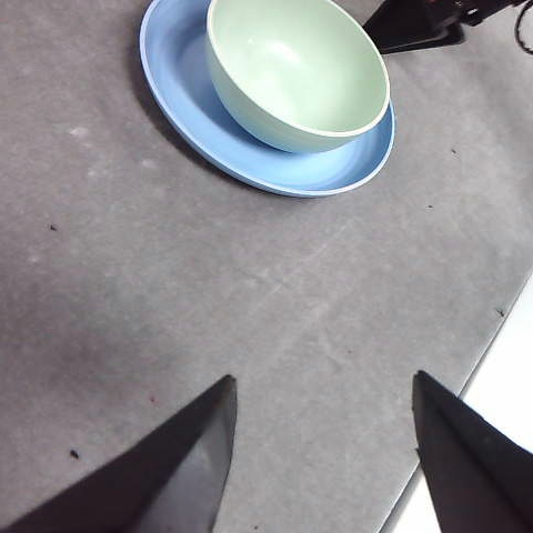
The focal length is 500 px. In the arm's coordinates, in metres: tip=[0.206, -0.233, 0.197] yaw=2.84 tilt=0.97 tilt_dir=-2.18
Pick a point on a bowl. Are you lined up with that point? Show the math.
Bowl: at (298, 67)
Going straight down, the gripper lands at: (196, 488)
Error right in the image ≈ 0.038 m
Error up in the image ≈ 0.324 m
Image right, in the arm's axes = (cos(yaw), sin(yaw)) = (cos(2.84), sin(2.84)) = (-0.955, 0.297)
Image up, in the arm's axes = (-sin(yaw), cos(yaw)) = (-0.297, -0.955)
Move = error right × image right + error up × image up = 0.038 × (-0.955, 0.297) + 0.324 × (-0.297, -0.955) = (-0.133, -0.298) m
Target = tip + move = (0.206, -0.233) + (-0.133, -0.298) = (0.073, -0.531) m
Length of the move = √((-0.133)² + (-0.298)²) = 0.326 m
Lined up (within 0.02 m)? 0.326 ≥ 0.02, so no
